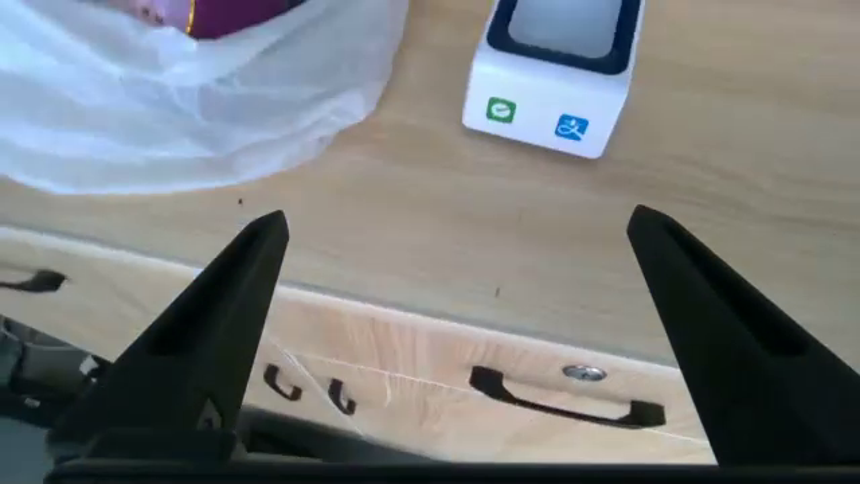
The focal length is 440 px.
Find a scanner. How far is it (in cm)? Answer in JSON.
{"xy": [551, 74], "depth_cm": 26.5}
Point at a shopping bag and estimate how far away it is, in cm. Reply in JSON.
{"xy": [202, 93], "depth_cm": 24.0}
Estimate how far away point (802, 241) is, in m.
0.29
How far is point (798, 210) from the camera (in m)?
0.31
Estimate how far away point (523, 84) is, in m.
0.27
